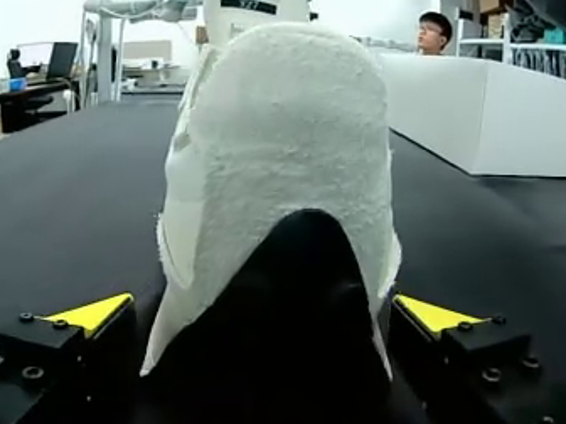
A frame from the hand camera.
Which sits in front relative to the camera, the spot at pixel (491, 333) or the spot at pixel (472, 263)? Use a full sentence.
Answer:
From the camera's viewpoint, the closer of the spot at pixel (491, 333) and the spot at pixel (472, 263) is the spot at pixel (491, 333).
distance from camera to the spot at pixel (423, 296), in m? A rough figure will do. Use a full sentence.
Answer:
Measured from the camera, the spot at pixel (423, 296) is 0.18 metres away.
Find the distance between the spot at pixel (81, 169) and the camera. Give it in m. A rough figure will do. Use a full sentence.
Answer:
The distance between the lens and the spot at pixel (81, 169) is 0.33 metres.
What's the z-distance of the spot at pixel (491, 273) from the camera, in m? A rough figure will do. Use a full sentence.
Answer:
The spot at pixel (491, 273) lies at roughly 0.20 metres from the camera.
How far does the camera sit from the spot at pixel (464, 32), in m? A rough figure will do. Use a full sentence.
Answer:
The depth at the spot at pixel (464, 32) is 4.04 metres.
